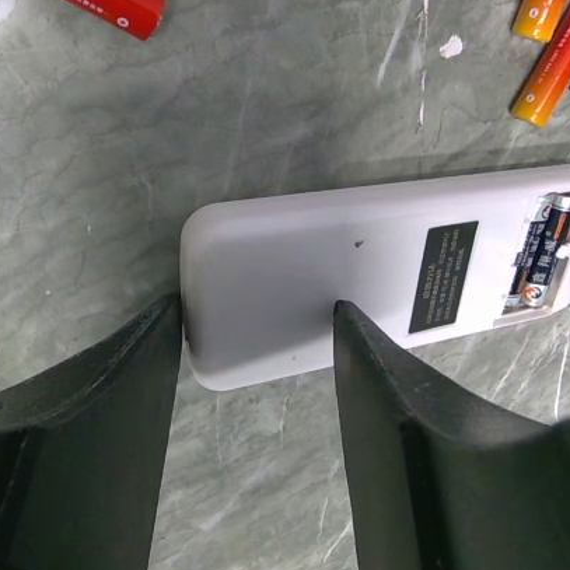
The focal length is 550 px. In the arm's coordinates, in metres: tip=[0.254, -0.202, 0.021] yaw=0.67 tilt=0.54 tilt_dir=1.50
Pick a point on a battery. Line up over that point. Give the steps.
Battery: pixel (565, 206)
Where the gripper would land: (259, 310)
Offset right in the picture: about 0.098 m
Offset up in the picture: about 0.018 m
Picture right, in the arm's axes = (cos(yaw), sin(yaw)) = (cos(0.67), sin(0.67)) = (0.784, 0.621)
Picture up, in the arm's axes = (-sin(yaw), cos(yaw)) = (-0.621, 0.784)
Move = offset right * picture right + offset up * picture up = 0.098 * (0.784, 0.621) + 0.018 * (-0.621, 0.784) = (0.066, 0.075) m
Goal = tip + move = (0.254, -0.202) + (0.066, 0.075) = (0.320, -0.127) m
Length of the move = sqrt(0.066^2 + 0.075^2) = 0.100 m
Lined up already (within 0.02 m)? 0.100 >= 0.02, so no
